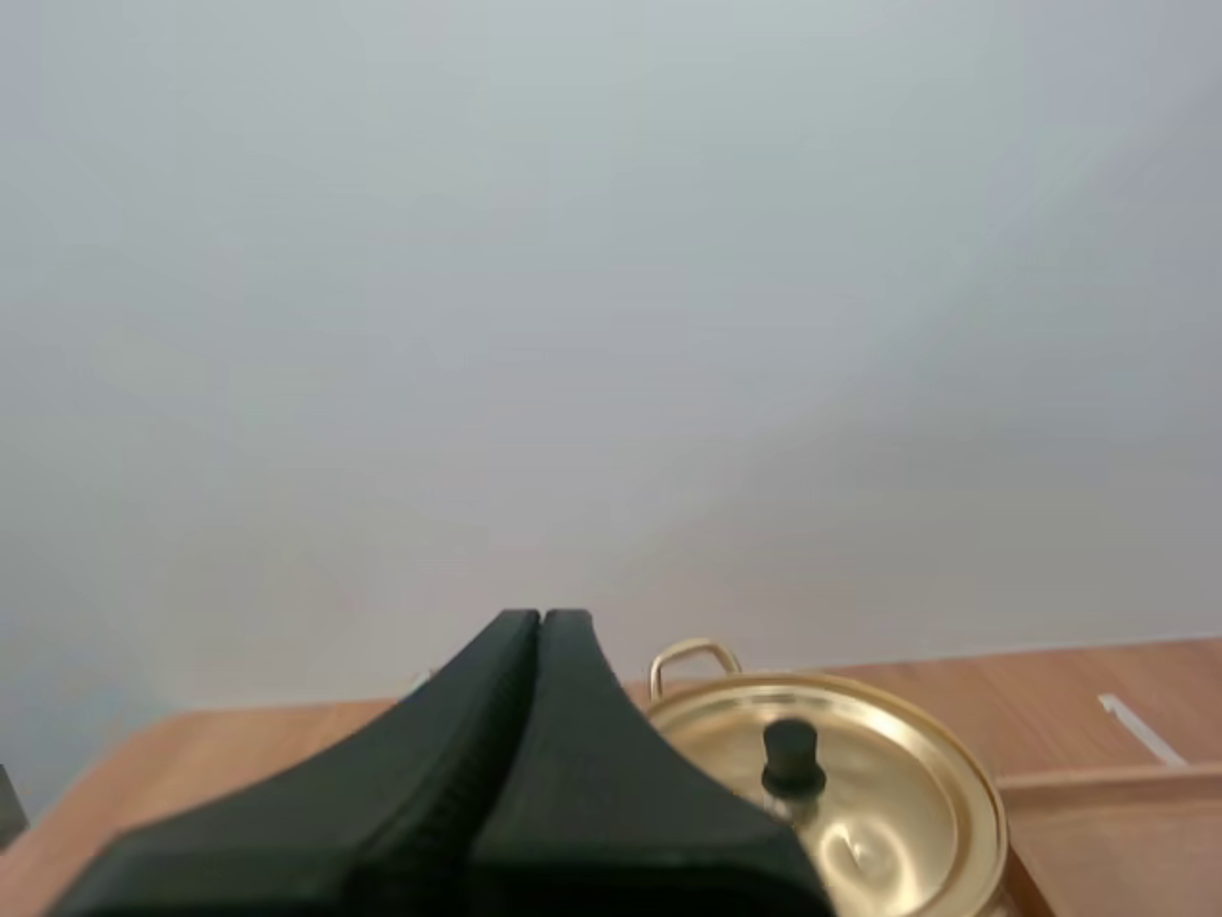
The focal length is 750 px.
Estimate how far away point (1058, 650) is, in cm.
52.6
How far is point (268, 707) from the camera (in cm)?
53.6
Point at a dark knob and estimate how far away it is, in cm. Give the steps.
Position in the image: (791, 740)
Opposite edges: (794, 719), (794, 795)
Size in pixels = 795 - 719 = 76 px
Real size: about 3.1 cm
Depth = focal length * real size / size in pixels = 750 * 3.1 / 76 = 30.6 cm
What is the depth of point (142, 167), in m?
0.420
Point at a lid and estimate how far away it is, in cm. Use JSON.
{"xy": [892, 810], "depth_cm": 30.5}
